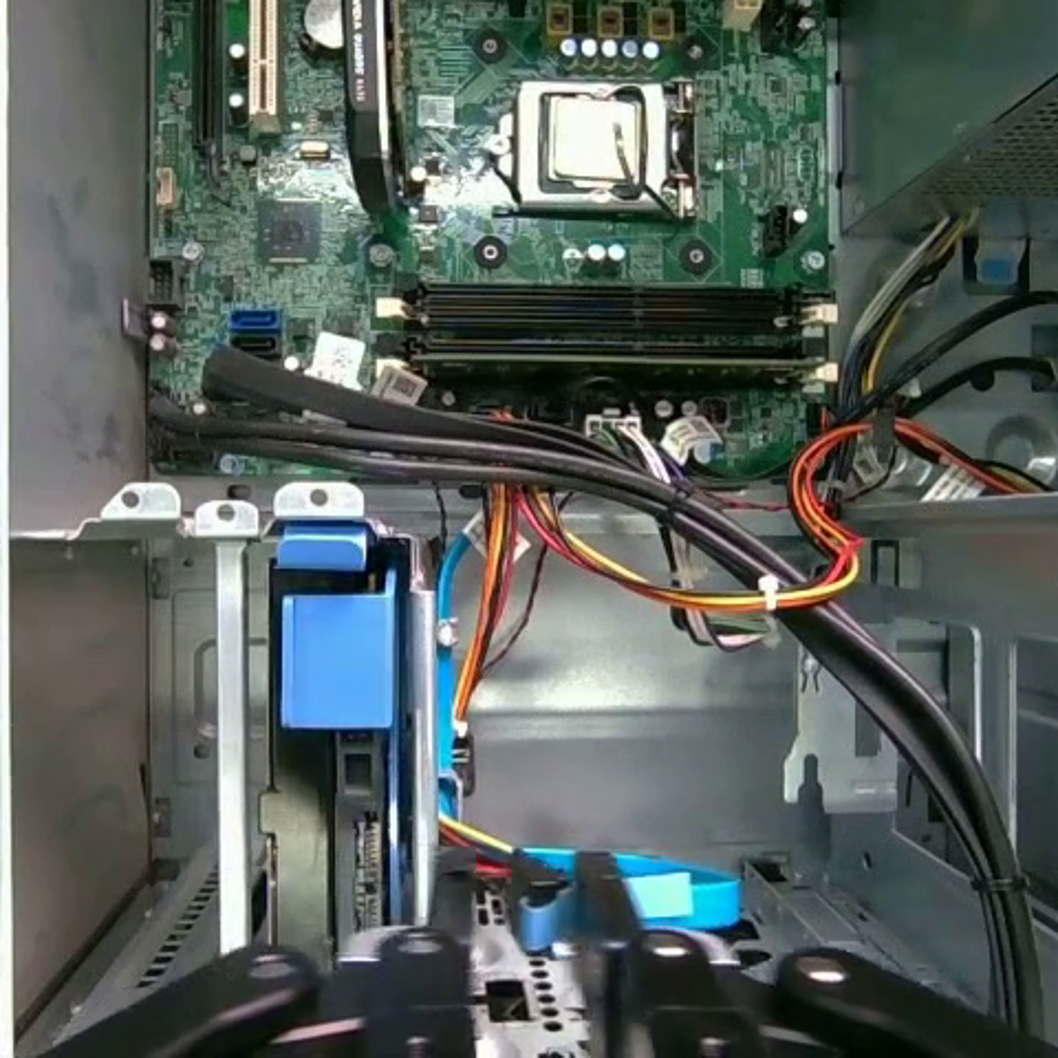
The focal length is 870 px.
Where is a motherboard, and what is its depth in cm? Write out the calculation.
Position in the image: (527, 208)
Edges: (153, 239), (827, 239)
Size in the image = 827 − 153 = 674 px
Physical size ≈ 24.5 cm
Depth = focal length × physical size ÷ size in the image = 870 × 24.5 ÷ 674 = 31.6 cm
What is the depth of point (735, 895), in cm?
17.9
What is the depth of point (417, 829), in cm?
18.1
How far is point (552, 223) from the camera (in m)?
0.315
